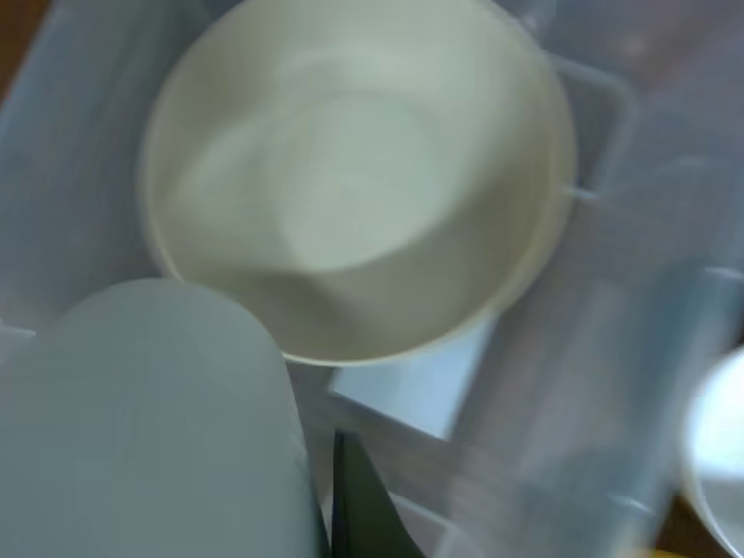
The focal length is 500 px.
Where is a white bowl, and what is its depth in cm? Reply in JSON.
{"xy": [358, 155], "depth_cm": 29.2}
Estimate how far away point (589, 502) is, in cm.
28.1
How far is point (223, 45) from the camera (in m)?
0.269
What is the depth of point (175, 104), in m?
0.266
